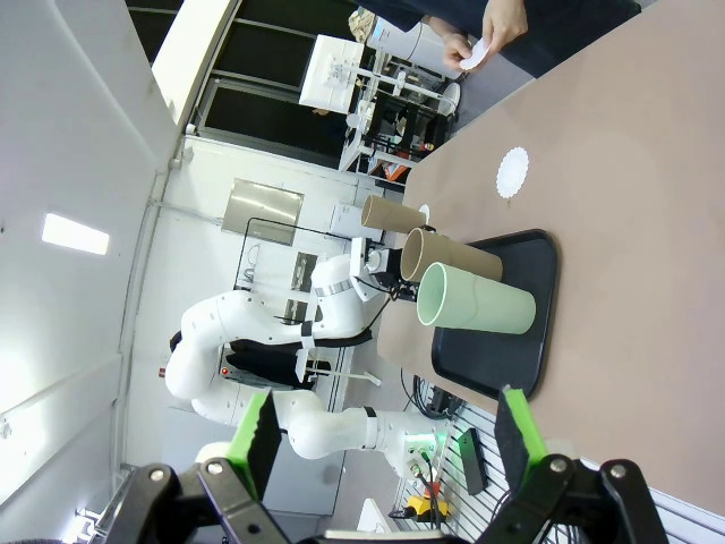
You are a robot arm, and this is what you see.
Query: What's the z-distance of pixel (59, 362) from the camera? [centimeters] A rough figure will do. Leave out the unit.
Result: 231
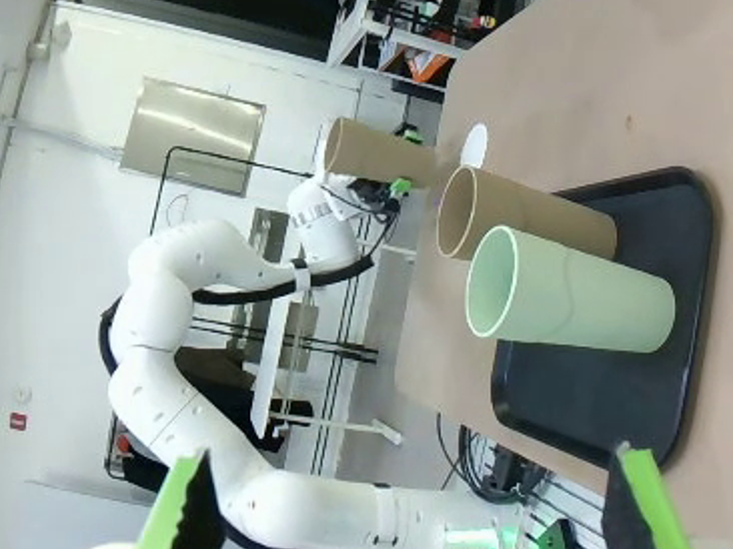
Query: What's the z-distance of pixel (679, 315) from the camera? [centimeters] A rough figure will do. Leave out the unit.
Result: 55
